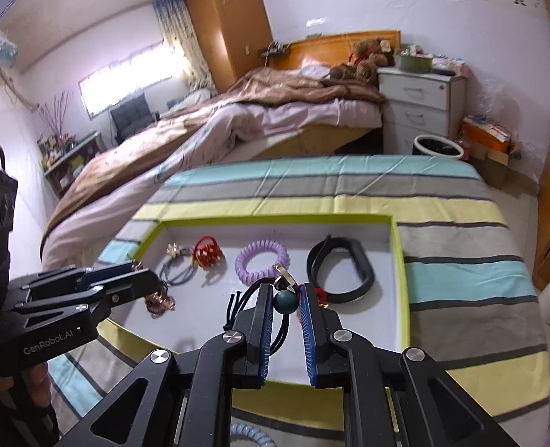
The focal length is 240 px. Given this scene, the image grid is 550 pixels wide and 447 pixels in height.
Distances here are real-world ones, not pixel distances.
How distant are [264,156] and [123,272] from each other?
77.3cm

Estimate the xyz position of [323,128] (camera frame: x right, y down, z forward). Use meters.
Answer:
(0.210, -0.418, 0.969)

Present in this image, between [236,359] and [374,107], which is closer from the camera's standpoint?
[236,359]

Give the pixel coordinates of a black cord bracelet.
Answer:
(282,331)

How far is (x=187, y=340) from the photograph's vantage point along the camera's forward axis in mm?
184

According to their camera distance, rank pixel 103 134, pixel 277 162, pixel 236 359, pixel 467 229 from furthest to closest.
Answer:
pixel 103 134
pixel 277 162
pixel 467 229
pixel 236 359

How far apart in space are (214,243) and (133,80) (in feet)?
9.83

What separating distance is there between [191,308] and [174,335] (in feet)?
0.11

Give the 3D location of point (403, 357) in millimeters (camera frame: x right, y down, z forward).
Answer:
(40, 42, 57)

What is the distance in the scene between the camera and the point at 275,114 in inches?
36.12

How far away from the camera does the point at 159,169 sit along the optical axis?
67.4 centimetres

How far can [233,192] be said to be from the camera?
0.36 meters

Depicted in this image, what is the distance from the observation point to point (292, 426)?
11.5 cm

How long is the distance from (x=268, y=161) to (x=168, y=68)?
2.87 m

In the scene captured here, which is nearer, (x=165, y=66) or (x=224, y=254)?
(x=224, y=254)

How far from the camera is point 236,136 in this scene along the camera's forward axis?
84.3cm

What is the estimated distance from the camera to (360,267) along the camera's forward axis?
184mm

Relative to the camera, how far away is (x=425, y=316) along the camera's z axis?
0.15 m
